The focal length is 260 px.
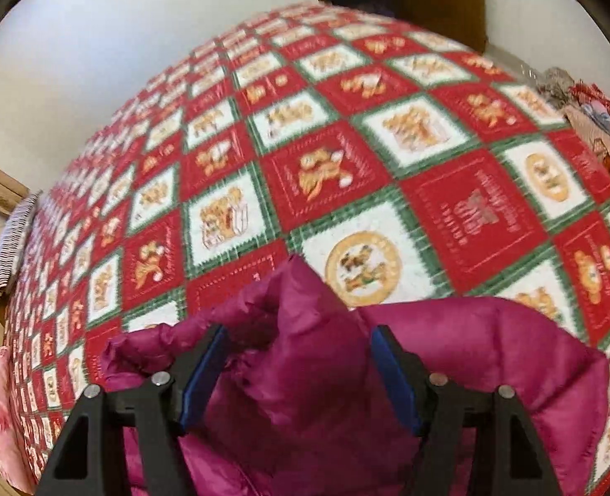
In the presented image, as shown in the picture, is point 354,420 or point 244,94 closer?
point 354,420

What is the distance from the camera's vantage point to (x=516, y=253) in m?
0.134

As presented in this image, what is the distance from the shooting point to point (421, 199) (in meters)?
0.174

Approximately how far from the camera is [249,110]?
0.970 feet

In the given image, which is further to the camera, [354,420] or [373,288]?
[373,288]

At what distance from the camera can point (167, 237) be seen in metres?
0.241

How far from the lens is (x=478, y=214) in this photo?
154 mm

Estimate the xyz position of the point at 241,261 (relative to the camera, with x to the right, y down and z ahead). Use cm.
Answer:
(-5.1, 1.1, 20.0)

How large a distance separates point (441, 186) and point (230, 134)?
0.242 m

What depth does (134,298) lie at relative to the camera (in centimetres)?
22.2

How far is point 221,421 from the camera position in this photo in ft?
0.341

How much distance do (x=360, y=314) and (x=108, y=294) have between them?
287 mm

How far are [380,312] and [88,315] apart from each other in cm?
35.1

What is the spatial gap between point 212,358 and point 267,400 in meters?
0.034

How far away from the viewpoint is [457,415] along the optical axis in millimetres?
52

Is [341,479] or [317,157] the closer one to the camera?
[341,479]

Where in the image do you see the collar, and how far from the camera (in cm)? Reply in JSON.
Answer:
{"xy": [296, 303], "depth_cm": 10.6}

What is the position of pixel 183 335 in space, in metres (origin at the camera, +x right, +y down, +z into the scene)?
(-0.076, 0.054, 0.140)
